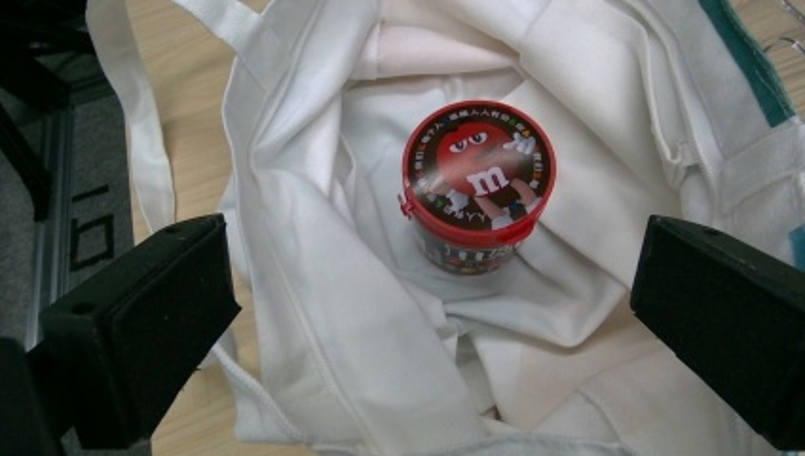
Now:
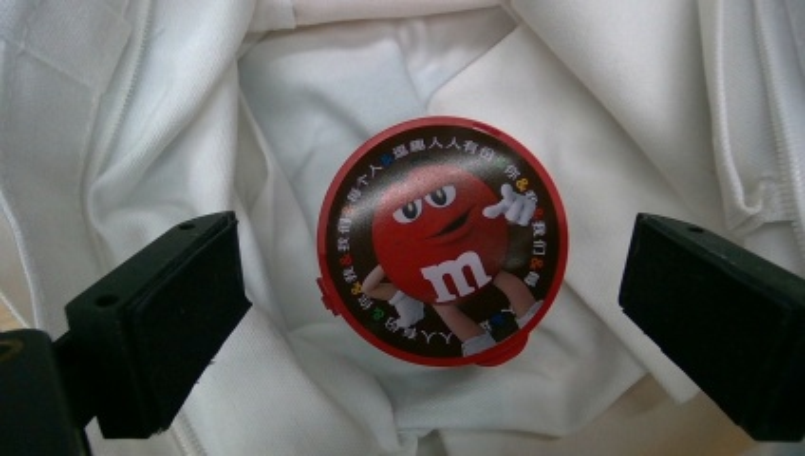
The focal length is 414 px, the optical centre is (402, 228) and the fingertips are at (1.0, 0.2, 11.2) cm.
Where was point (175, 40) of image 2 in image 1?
[310, 73]
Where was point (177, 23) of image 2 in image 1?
[312, 64]
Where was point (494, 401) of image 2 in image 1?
[514, 309]
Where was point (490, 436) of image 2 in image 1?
[512, 343]
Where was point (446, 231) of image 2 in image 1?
[481, 156]
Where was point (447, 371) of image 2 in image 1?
[479, 285]
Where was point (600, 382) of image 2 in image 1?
[594, 303]
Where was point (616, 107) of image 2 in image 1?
[592, 122]
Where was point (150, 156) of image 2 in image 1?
[288, 137]
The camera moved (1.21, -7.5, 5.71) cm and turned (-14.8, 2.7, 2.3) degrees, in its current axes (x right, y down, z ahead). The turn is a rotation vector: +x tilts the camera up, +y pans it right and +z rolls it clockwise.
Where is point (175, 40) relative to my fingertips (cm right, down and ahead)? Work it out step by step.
Match in image 1: (310, 73)
Lens distortion: small
Without the rotation = (310, 73) rotated by (14.8, -2.7, -2.3) degrees = (264, -63)
Shift in y = -63 - 40 = -103 px
Pixels from centre = -63 - 228 = -291 px
Depth = (focal length × move down - pixels from centre × move ahead) / shift = (414 × (-7.5) - (-291) × 5.71) / (-103) = (-3105 - (-1661.61)) / (-103) = -1443.39 / (-103) = 14.0 cm
Right of the camera = (x - centre x) × depth / focal length = (175 - 402) × 14.0 / 414 = -7.7 cm
Down from the camera = (y - centre y) × depth / focal length = (40 - 228) × 14.0 / 414 = -6.4 cm
Offset = (right, down, depth) - fingertips = (-7.7, -6.4, 14.0) - (1.0, 0.2, 11.2) = (-8.7, -6.6, 2.8) cm
Is that point where the fingertips would close? no
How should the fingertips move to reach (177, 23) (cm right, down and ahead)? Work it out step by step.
Match in image 1: (312, 64)
Lens distortion: small
Without the rotation = (312, 64) rotated by (14.8, -2.7, -2.3) degrees = (265, -76)
Shift in y = -76 - 23 = -99 px
Pixels from centre = -76 - 228 = -304 px
Depth = (focal length × move down - pixels from centre × move ahead) / shift = (414 × (-7.5) - (-304) × 5.71) / (-99) = (-3105 - (-1735.84)) / (-99) = -1369.16 / (-99) = 13.8 cm
Right of the camera = (x - centre x) × depth / focal length = (177 - 402) × 13.8 / 414 = -7.5 cm
Down from the camera = (y - centre y) × depth / focal length = (23 - 228) × 13.8 / 414 = -6.8 cm
Offset = (right, down, depth) - fingertips = (-7.5, -6.8, 13.8) - (1.0, 0.2, 11.2) = (-8.5, -7.0, 2.6) cm
Is that point where the fingertips would close? no
